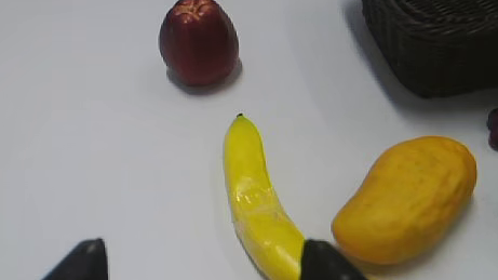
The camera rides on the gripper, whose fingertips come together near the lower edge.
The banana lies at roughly 14.4 inches from the camera.
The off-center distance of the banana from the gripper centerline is 2.1 inches right.
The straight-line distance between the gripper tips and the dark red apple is 14.8 inches.
